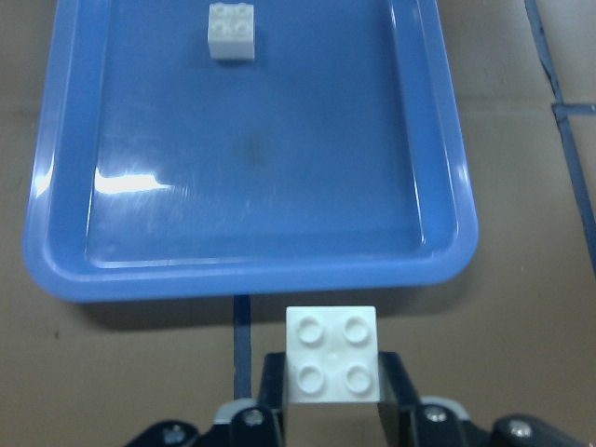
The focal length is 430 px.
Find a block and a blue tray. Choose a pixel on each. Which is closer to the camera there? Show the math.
Block: pixel (331, 351), depth ≈ 15.1 cm
Blue tray: pixel (303, 168), depth ≈ 29.8 cm
Comparison: 15.1 < 29.8
Closer: block
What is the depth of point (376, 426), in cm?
12.4
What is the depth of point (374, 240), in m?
0.28
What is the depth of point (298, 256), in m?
0.28
